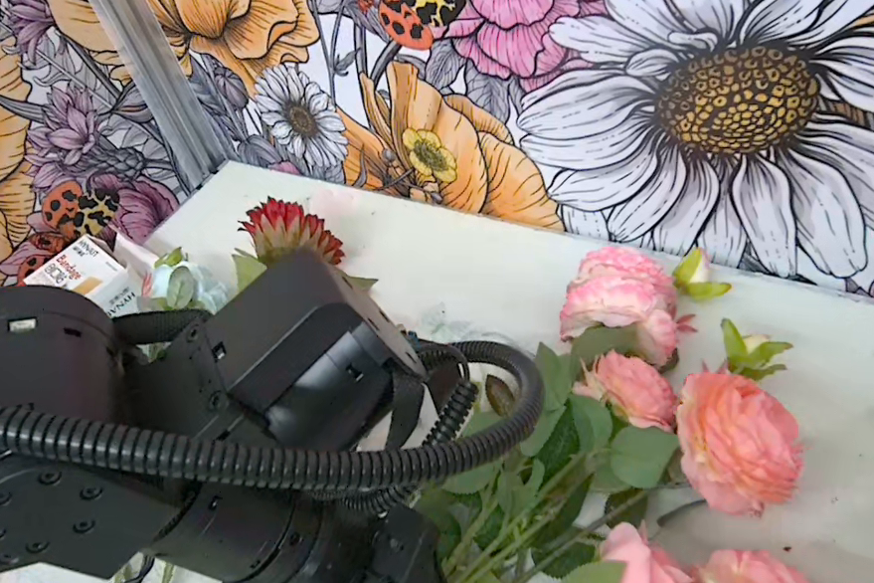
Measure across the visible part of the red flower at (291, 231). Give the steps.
Physical size ≈ 7.6 cm
Edge pixels: (243, 230), (329, 232)
Apparent size = sqrt((329 - 243)^2 + (232 - 230)^2) = 86 px
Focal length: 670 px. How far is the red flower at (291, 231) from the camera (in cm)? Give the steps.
Distance = focal length * physical size / apparent size = 670 * 7.6 / 86 = 59.2 cm
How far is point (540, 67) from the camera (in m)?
0.525
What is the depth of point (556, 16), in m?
0.488
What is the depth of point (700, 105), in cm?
47.5
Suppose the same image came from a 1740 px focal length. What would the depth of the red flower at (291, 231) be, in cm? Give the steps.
Distance = focal length * physical size / apparent size = 1740 * 7.6 / 86 = 153.8 cm
